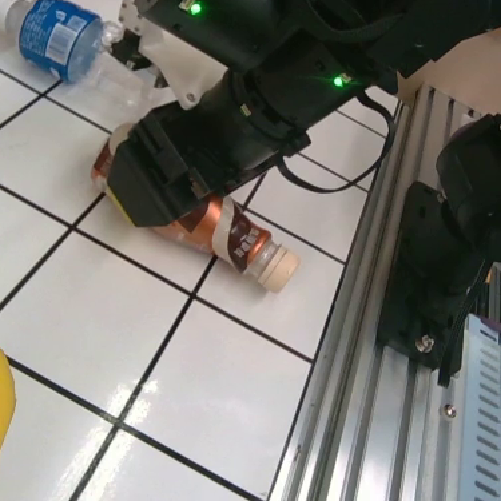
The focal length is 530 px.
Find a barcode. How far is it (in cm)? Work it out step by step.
Pixel: (62, 36)
Edge pixels: (53, 61), (66, 27)
Apparent size = √((66 − 53)² + (61 − 27)²) = 36 px
True size ≈ 3.0 cm
Distance = focal length × true size / apparent size = 530 × 3.0 / 36 = 44.2 cm
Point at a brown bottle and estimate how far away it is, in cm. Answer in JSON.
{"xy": [217, 227], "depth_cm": 36.8}
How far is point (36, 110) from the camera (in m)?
0.441
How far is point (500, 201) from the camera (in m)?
0.364
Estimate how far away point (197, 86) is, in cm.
32.0
